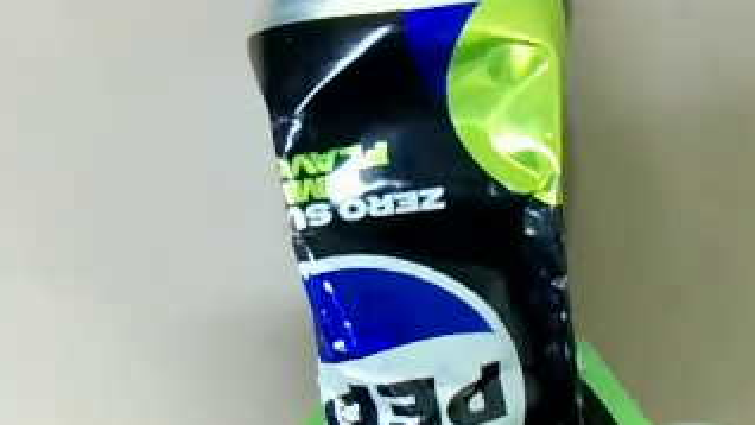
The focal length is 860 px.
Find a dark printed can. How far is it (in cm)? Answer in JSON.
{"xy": [416, 77], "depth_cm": 11.4}
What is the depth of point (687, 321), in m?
0.167
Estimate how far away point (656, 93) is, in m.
0.157
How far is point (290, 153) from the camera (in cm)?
11.7
